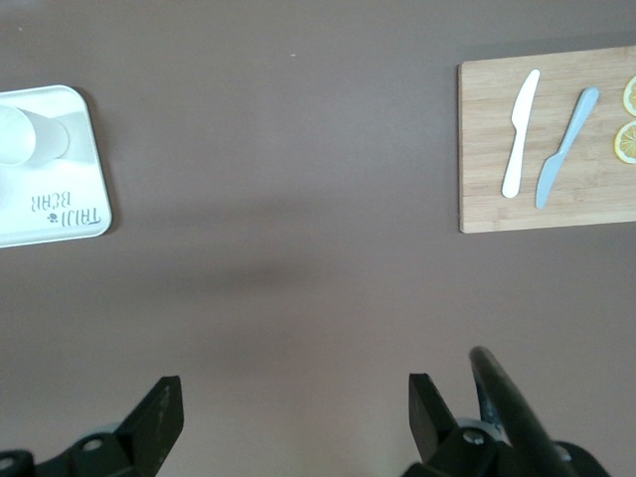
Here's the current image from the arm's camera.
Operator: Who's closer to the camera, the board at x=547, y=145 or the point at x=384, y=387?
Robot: The board at x=547, y=145, I think.
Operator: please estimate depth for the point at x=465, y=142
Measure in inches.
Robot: Roughly 21.2 inches from the viewpoint.
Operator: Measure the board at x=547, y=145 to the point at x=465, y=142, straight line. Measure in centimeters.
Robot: Roughly 11.5 centimeters.
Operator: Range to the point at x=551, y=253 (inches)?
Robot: That's 22.9 inches.
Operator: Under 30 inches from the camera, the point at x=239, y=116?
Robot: Yep
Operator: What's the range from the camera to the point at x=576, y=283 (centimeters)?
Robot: Depth: 59.1 centimeters.
